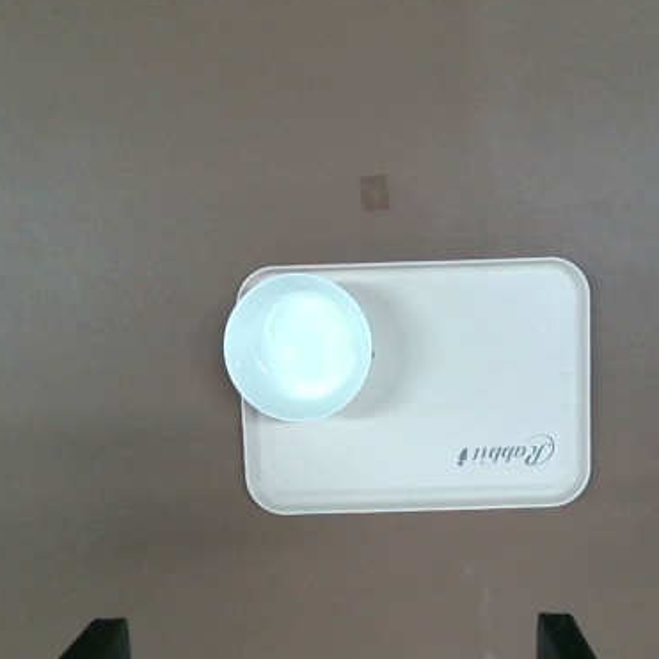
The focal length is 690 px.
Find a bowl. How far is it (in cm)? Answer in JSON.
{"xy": [297, 334], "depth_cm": 58.9}
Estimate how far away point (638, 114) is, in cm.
58.6
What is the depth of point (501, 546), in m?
0.623
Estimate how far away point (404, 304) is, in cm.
60.2
